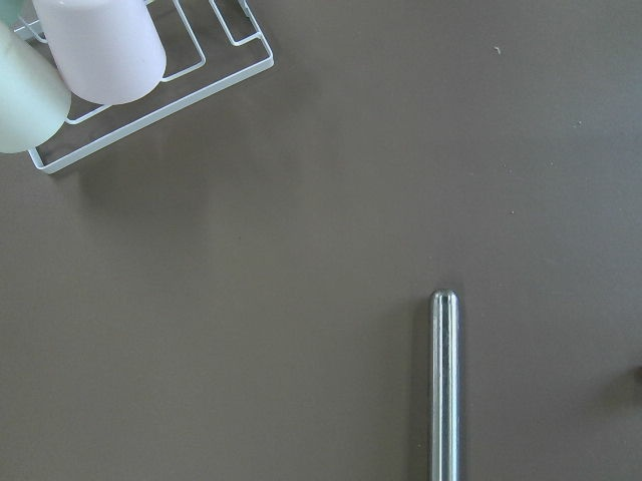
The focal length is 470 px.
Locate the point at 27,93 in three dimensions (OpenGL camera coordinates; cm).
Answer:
(-19.0, 9.7, -30.1)

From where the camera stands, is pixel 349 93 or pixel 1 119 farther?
pixel 349 93

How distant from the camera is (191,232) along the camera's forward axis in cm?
40.6

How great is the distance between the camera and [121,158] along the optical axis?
0.414 m

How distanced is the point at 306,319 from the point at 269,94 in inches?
8.07

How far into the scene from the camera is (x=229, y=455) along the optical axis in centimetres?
38.1

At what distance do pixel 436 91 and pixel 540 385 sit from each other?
273 mm

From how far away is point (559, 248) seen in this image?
410 millimetres

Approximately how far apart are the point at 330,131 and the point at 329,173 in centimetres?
3.9

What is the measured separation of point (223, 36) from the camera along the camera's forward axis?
0.430 metres

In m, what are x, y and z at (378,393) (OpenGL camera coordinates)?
(0.048, -0.126, -0.390)

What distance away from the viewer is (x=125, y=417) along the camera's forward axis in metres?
0.384

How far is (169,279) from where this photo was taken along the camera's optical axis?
0.400 meters

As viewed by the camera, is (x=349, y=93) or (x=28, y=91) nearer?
(x=28, y=91)

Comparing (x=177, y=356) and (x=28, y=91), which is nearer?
(x=28, y=91)

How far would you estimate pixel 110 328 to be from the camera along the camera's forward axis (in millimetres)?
394

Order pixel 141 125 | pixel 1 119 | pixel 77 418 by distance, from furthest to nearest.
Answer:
pixel 141 125 > pixel 77 418 > pixel 1 119

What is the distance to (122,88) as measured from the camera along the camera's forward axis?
0.323 m

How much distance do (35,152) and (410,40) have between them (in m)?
0.352

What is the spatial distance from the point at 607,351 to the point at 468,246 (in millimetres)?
147

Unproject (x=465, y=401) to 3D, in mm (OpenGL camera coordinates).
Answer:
(121, -133, -391)

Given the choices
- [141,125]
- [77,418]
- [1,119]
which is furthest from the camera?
[141,125]

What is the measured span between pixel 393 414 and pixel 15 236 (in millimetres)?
358
